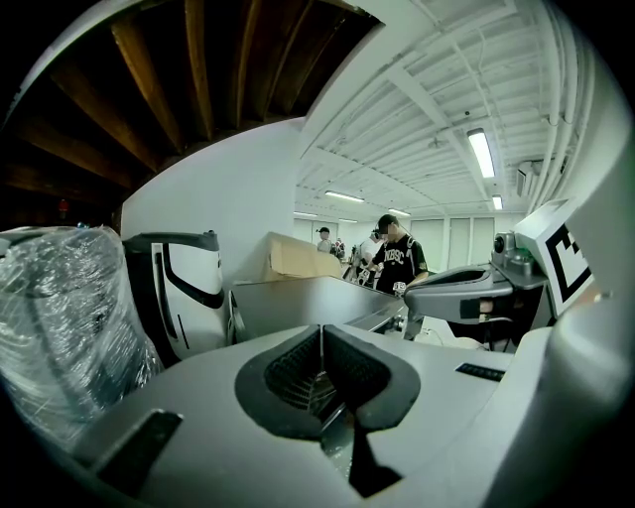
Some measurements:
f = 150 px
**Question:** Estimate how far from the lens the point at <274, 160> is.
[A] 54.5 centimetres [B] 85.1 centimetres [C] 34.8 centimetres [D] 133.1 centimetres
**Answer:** [D] 133.1 centimetres

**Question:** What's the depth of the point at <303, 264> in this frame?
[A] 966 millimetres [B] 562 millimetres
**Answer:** [A] 966 millimetres

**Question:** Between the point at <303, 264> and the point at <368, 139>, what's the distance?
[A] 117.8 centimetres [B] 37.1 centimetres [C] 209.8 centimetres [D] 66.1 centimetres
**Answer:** [C] 209.8 centimetres

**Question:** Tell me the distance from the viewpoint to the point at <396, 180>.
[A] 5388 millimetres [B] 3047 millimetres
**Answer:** [B] 3047 millimetres

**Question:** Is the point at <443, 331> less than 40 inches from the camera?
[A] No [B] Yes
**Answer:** [A] No

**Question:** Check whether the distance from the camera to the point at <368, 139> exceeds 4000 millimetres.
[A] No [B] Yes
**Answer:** [A] No

